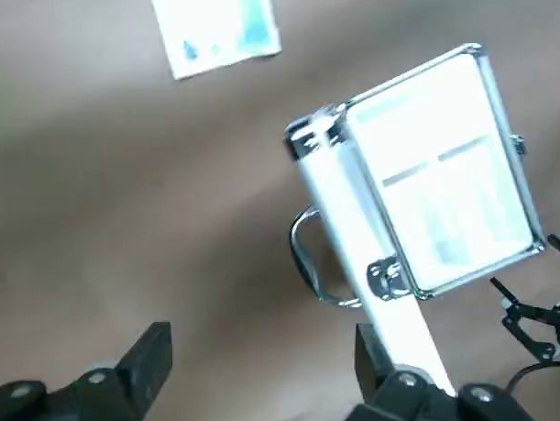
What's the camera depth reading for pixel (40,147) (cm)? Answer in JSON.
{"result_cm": 50.1}
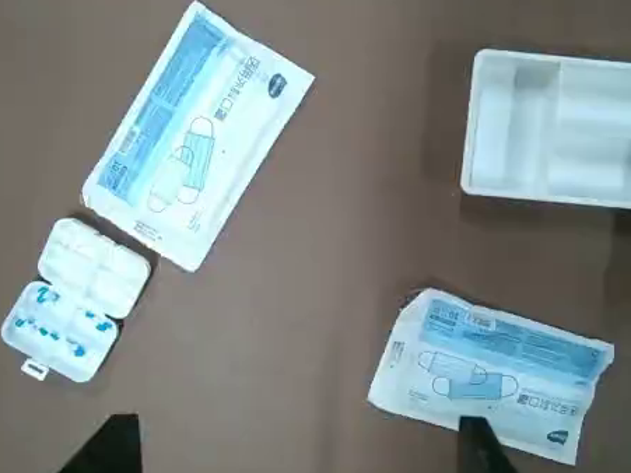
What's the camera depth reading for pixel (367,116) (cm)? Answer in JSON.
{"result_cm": 57.7}
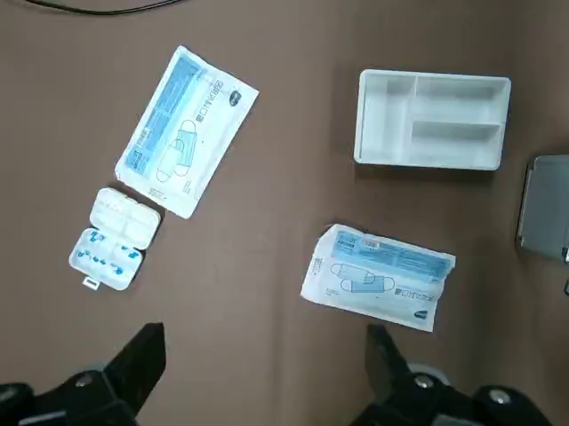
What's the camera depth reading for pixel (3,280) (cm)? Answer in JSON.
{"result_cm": 61.2}
